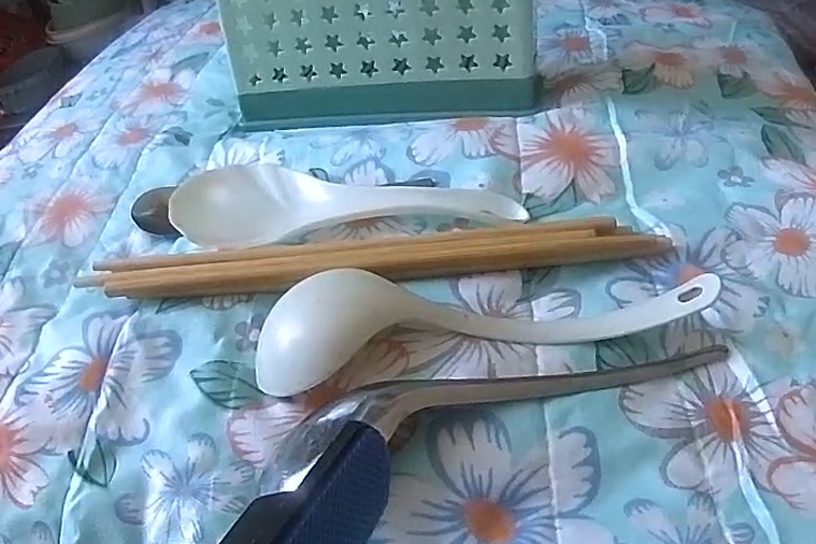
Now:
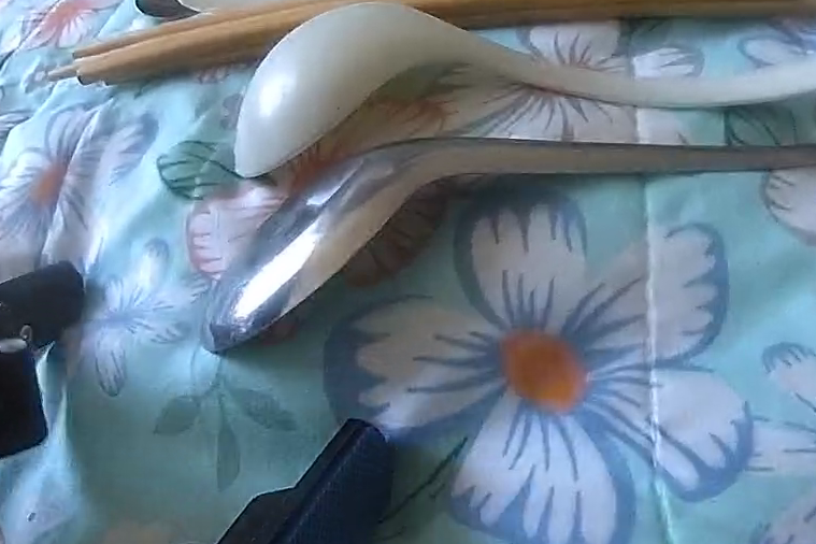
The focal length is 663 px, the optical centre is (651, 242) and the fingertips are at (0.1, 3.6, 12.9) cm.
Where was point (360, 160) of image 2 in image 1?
[361, 396]
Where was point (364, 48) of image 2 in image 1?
[352, 312]
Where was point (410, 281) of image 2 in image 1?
[399, 463]
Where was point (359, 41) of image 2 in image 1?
[348, 306]
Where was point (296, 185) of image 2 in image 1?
[310, 404]
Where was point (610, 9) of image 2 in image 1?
[513, 263]
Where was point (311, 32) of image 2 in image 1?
[309, 293]
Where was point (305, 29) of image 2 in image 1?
[303, 289]
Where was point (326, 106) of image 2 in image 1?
[330, 355]
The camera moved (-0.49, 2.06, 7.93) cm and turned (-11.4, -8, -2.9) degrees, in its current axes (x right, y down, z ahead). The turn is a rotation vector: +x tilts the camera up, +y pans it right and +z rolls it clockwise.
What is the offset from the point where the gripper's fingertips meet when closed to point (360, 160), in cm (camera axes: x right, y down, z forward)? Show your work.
In image 1: (361, 396)
Lens distortion: too large to triangulate
Depth by eye ≈ 11.7 cm
Right of the camera ≈ -5.5 cm
Down from the camera ≈ -1.6 cm
From the fingertips = (right, down, depth) - fingertips = (-5.5, -1.6, 11.7) - (0.1, 3.6, 12.9) = (-5.6, -5.2, -1.2) cm
Between the fingers? no
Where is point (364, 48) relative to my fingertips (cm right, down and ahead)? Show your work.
In image 1: (352, 312)
Lens distortion: too large to triangulate
Depth by eye ≈ 13.4 cm
Right of the camera ≈ -6.4 cm
Down from the camera ≈ -4.3 cm
From the fingertips = (right, down, depth) - fingertips = (-6.4, -4.3, 13.4) - (0.1, 3.6, 12.9) = (-6.5, -7.9, 0.5) cm
Between the fingers? no
